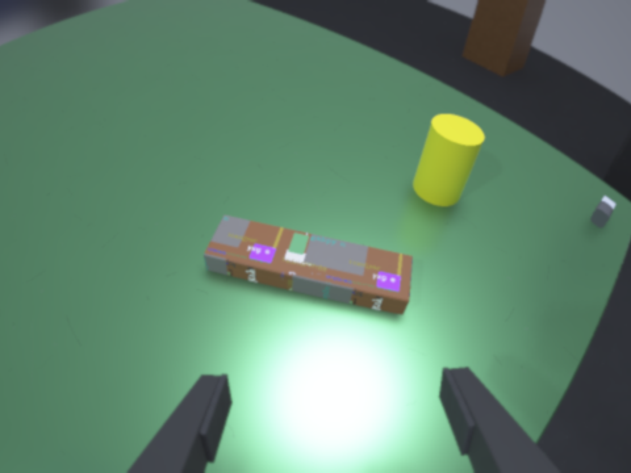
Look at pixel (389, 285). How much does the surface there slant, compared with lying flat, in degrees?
About 0 deg
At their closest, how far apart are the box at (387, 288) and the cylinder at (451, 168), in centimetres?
About 8 centimeters
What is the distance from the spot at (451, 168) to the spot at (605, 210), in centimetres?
About 17 centimeters
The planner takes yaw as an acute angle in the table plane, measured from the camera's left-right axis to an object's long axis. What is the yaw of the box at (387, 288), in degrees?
About 12 deg
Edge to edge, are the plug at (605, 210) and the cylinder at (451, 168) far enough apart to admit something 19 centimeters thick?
No
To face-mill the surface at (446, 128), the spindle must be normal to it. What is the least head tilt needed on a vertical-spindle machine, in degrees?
About 1 deg
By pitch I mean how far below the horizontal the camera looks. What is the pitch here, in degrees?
About 48 deg
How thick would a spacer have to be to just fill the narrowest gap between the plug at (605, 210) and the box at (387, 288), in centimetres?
About 21 centimeters
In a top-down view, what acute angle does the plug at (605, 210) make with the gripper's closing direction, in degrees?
About 42 deg
